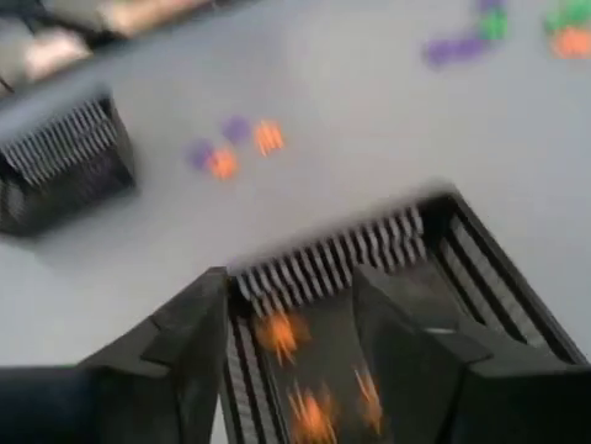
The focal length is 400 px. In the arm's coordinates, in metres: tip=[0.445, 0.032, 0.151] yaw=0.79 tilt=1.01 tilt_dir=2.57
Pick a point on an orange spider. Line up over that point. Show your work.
Orange spider: at (315, 412)
Going straight down, the gripper lands at: (354, 394)
Gap right in the image ≈ -0.021 m
Gap up in the image ≈ -0.008 m
Image right, in the arm's axes = (cos(yaw), sin(yaw)) = (cos(0.79), sin(0.79)) = (0.704, 0.710)
Image up, in the arm's axes = (-sin(yaw), cos(yaw)) = (-0.710, 0.704)
Move = gap right × image right + gap up × image up = -0.021 × (0.704, 0.710) + (-0.008) × (-0.710, 0.704) = (-0.009, -0.021) m
Target = tip + move = (0.445, 0.032) + (-0.009, -0.021) = (0.436, 0.011) m
Distance to move = √((-0.009)² + (-0.021)²) = 0.023 m
Already lined up (within 0.02 m)? 0.023 ≥ 0.02, so no
